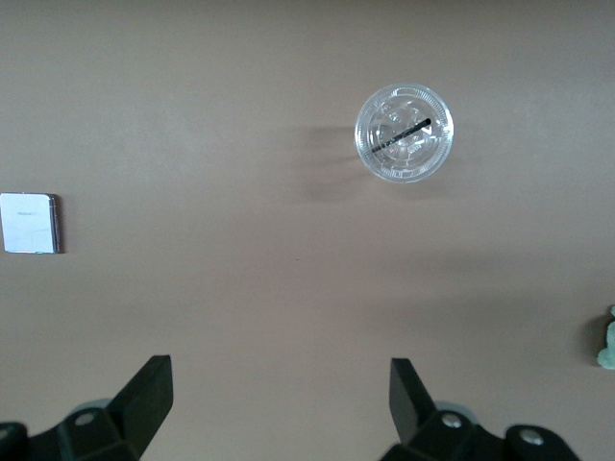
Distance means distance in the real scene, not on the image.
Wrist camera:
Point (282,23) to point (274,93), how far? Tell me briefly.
Around 0.091 m, point to point.

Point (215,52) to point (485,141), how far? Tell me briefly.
Around 0.387 m, point to point.

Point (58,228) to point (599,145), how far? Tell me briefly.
Around 0.774 m, point to point.

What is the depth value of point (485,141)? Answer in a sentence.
It's 0.506 m away.

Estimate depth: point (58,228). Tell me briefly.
Close to 0.541 m.

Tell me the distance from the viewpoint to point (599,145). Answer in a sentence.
The camera is 0.503 m from point (599,145).

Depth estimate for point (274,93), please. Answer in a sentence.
The camera is 0.505 m from point (274,93).

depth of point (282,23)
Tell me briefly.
0.492 m.

